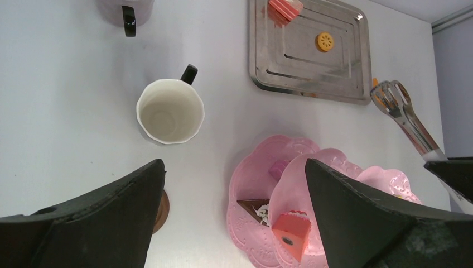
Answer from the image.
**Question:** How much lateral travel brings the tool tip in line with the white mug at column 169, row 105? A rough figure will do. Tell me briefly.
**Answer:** Probably 104 millimeters left.

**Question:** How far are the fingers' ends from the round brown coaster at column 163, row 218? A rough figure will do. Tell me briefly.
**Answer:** Estimated at 283 millimeters.

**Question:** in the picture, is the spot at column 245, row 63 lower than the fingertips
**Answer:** No.

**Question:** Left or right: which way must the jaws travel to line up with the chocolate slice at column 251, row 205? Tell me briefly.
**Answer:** Looks like right.

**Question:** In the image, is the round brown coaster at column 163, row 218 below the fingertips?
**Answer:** Yes.

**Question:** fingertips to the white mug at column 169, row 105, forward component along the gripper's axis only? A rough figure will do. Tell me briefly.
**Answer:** Around 193 millimeters to go.

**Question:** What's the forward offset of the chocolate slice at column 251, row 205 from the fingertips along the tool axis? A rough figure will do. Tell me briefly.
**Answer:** 96 millimeters in the pointing direction.

